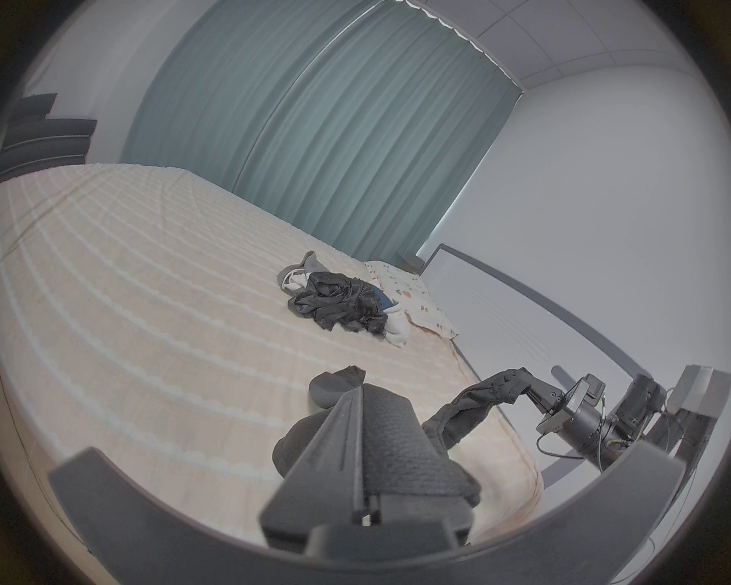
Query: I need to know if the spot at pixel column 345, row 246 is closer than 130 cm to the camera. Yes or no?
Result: No
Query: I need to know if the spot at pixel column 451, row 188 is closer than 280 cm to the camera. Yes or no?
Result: Yes
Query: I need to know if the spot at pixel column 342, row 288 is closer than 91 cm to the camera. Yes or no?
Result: Yes
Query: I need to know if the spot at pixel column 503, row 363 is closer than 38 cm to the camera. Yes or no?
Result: No
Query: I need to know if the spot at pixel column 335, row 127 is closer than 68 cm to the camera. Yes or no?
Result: No
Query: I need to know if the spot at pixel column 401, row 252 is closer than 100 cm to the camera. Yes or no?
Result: No
